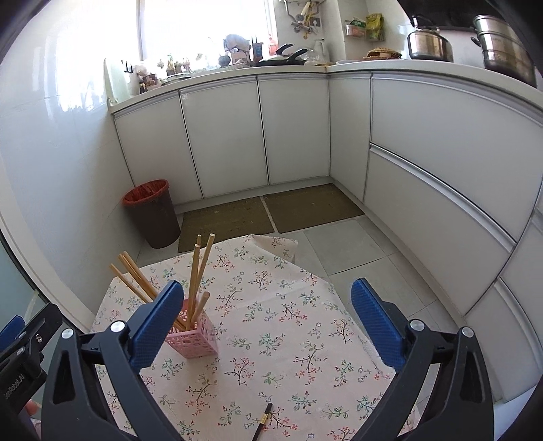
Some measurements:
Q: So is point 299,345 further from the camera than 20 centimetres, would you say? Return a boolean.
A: true
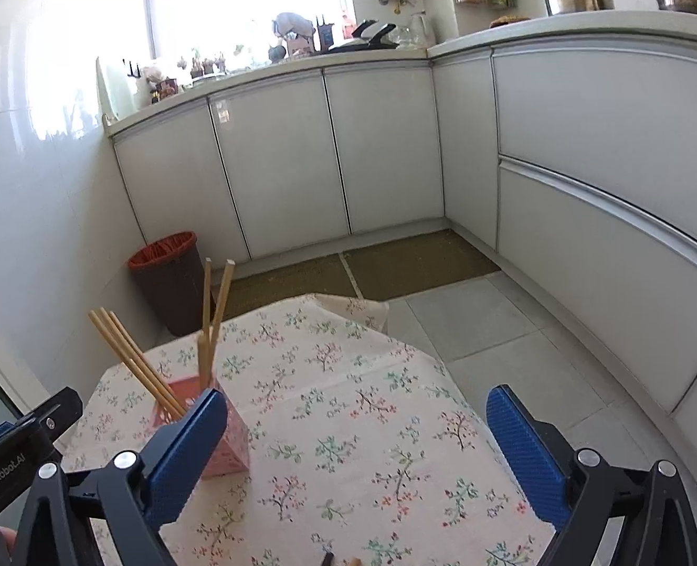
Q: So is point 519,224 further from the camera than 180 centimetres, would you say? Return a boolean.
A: false
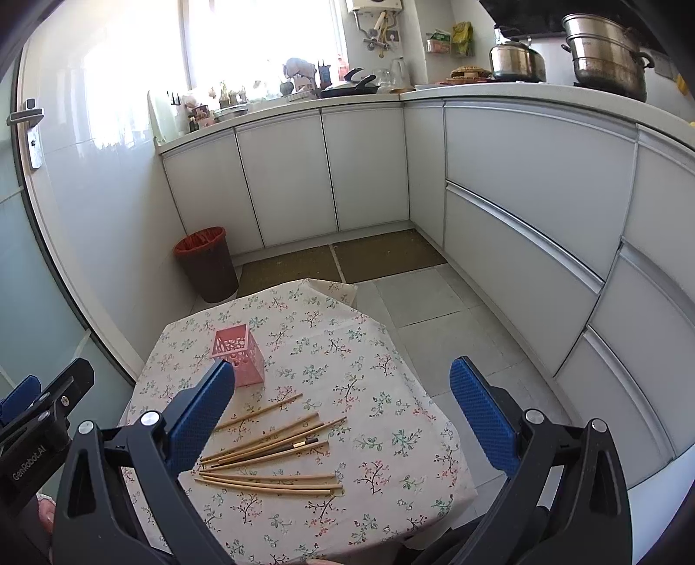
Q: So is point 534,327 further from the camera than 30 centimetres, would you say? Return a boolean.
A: true
